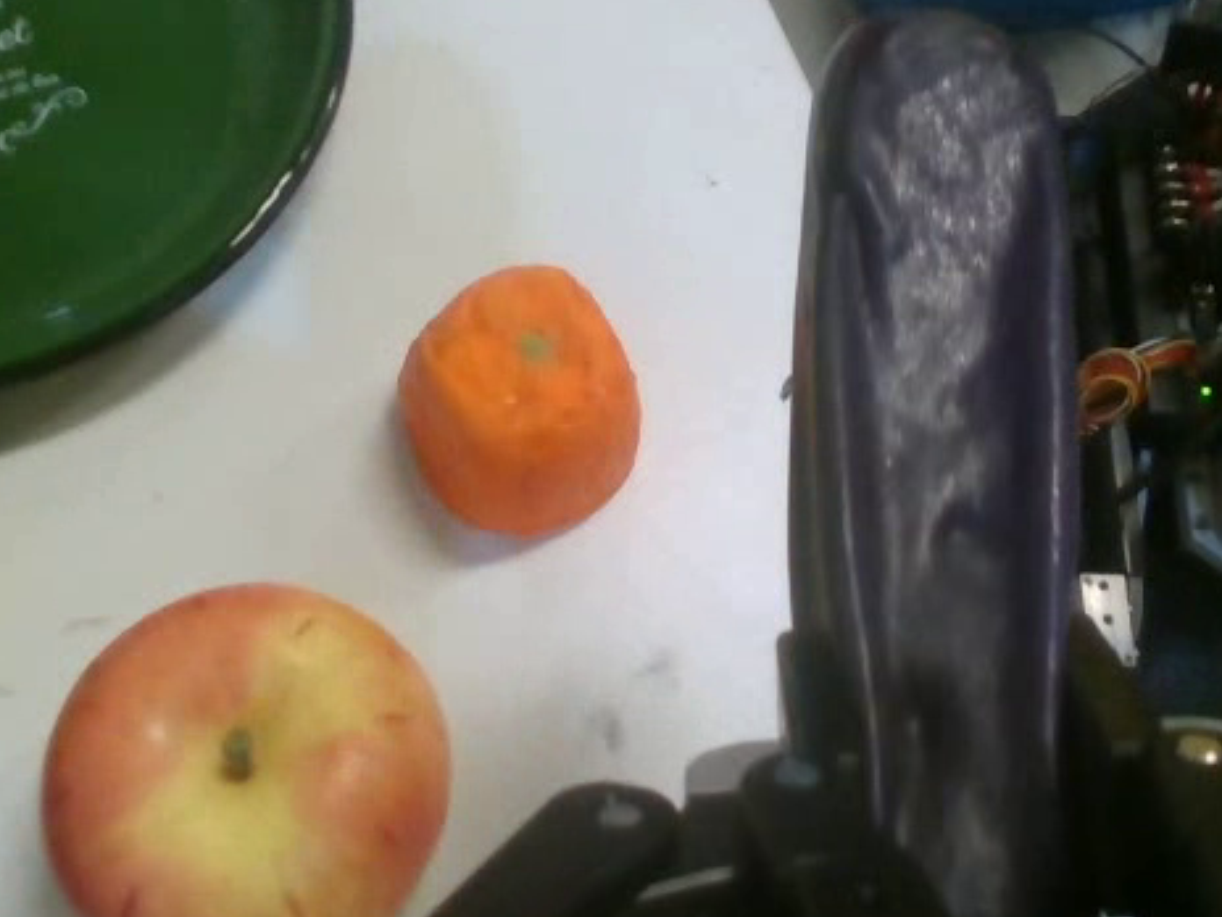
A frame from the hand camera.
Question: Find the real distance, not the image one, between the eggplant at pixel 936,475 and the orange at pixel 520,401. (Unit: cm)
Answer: About 21.5 centimeters apart.

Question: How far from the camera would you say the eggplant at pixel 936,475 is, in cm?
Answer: 17.0 centimeters, roughly.

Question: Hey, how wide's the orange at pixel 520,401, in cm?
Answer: My estimate is 5.9 centimeters.

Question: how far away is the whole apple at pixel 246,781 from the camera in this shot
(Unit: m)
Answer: The camera is 0.314 meters from the whole apple at pixel 246,781.

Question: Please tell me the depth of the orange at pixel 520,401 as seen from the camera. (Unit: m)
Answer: 0.376 meters or so.

